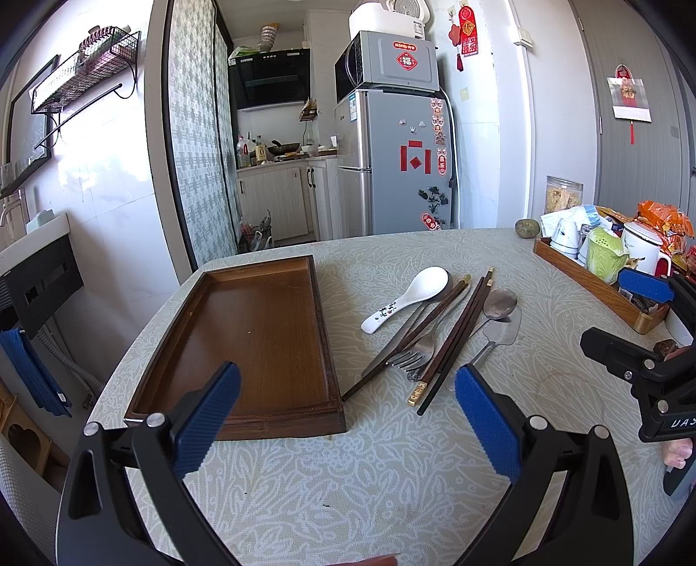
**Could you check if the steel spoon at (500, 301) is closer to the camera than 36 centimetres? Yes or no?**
Yes.

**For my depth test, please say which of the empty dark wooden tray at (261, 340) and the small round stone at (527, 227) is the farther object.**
The small round stone.

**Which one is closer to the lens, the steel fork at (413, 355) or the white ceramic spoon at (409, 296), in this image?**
The steel fork.

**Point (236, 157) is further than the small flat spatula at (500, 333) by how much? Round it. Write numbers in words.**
One hundred seventy-five centimetres.

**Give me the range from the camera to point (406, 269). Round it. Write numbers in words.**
Forty centimetres.

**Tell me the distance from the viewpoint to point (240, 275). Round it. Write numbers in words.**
Thirty-nine centimetres.

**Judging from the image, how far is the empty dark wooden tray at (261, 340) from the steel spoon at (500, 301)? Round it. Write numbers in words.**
Twenty-seven centimetres.

